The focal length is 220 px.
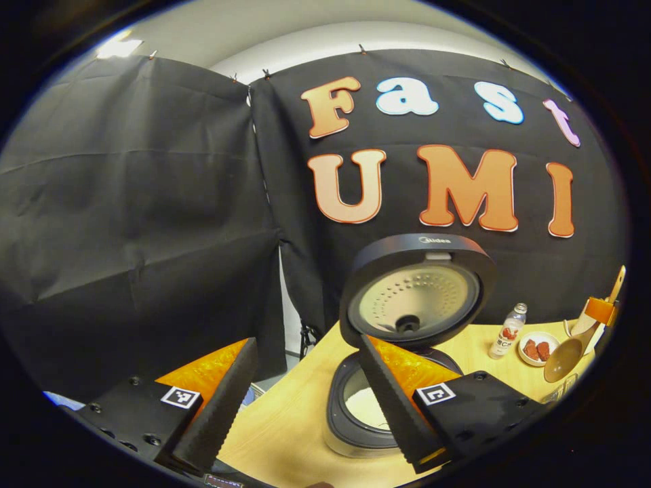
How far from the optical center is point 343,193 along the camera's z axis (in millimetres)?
856

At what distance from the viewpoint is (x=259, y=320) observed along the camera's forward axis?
963 millimetres

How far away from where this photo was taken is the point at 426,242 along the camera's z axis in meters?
0.235

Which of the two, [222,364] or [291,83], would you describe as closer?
[222,364]

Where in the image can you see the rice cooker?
(365, 409)

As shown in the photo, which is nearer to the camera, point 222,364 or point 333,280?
point 222,364

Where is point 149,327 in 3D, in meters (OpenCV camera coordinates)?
(-0.503, 0.282, 0.431)

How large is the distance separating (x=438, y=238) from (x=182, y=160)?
2.515ft

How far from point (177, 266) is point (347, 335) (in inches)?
21.12

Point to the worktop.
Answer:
(281,434)

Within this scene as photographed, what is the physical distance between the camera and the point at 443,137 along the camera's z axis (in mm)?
598

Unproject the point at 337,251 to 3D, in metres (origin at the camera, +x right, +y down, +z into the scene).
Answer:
(0.053, 0.039, 0.951)

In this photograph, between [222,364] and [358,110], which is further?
[358,110]

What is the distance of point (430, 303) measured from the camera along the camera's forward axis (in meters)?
0.307

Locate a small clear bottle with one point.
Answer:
[506,331]

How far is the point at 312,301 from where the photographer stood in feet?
3.645

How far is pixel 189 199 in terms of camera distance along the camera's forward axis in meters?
0.604

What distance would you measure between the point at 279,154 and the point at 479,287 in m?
0.988

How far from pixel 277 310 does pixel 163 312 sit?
68.4cm

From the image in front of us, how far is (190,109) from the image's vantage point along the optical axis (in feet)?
1.885
